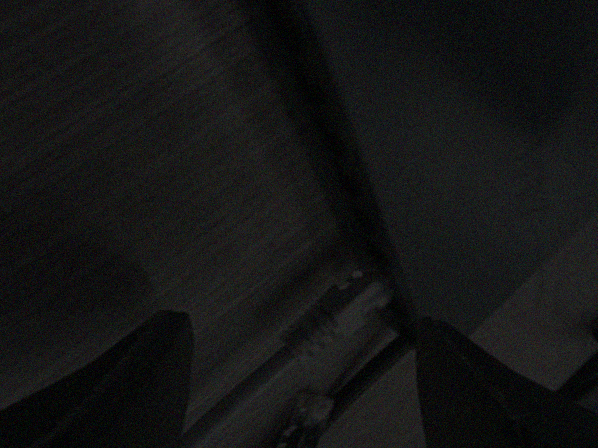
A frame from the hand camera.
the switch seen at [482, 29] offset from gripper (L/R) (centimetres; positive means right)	3.9
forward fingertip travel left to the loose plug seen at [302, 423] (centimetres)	1.2
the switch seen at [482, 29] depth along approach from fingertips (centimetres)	4.2
